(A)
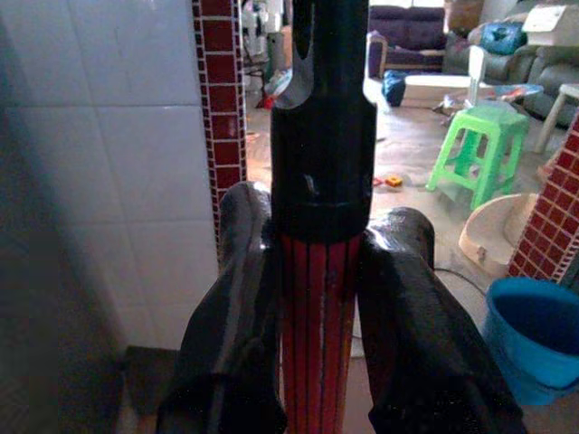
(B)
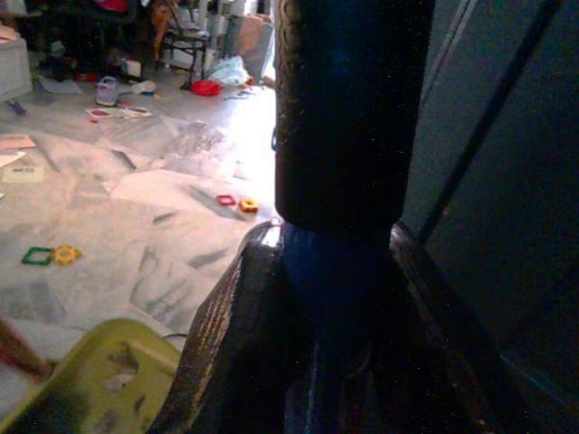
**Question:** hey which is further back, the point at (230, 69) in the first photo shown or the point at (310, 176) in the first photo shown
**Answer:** point at (230, 69) in the first photo shown

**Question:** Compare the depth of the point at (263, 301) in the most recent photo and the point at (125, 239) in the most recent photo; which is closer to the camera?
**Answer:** point at (263, 301) in the most recent photo

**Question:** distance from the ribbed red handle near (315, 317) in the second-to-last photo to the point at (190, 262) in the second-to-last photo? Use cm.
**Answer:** 76.3

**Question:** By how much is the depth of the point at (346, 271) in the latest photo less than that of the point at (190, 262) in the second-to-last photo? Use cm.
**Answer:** 75.0

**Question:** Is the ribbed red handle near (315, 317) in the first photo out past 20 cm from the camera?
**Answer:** No.

